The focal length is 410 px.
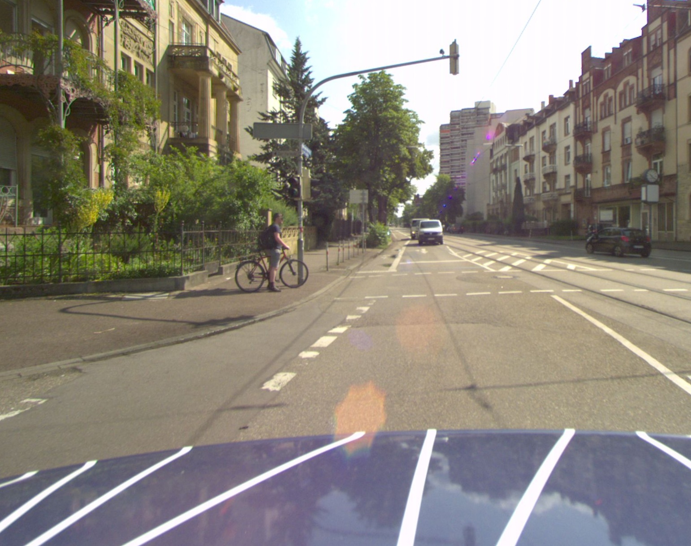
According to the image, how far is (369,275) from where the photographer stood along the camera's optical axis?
46.6 ft

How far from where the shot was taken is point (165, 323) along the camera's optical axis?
800 centimetres

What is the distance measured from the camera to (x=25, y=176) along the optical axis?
1394 centimetres

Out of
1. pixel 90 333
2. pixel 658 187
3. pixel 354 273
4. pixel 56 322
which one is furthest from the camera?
pixel 658 187

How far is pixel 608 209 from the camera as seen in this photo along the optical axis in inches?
1598

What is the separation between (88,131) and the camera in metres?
16.2

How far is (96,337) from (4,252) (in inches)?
208

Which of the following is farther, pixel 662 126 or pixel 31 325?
pixel 662 126

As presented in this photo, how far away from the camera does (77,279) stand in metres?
10.1

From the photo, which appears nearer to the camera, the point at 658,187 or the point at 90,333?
the point at 90,333

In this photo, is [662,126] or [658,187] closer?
[658,187]

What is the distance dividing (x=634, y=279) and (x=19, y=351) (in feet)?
41.1

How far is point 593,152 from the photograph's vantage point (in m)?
37.0

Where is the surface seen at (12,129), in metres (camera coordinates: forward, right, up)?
(13.54, -9.12, 4.21)

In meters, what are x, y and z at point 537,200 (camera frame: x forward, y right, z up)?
(52.87, 27.41, 10.13)

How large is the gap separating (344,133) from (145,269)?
20.9 m

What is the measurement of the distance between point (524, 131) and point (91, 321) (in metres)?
62.0

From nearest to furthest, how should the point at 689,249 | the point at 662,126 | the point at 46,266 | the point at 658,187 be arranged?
the point at 46,266
the point at 689,249
the point at 658,187
the point at 662,126

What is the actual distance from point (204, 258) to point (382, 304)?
21.2 feet

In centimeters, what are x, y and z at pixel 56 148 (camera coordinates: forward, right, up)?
(1210, -718, 332)

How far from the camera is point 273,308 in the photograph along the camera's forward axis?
898 centimetres

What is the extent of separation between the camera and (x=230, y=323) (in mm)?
7852

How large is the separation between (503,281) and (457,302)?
9.35 ft
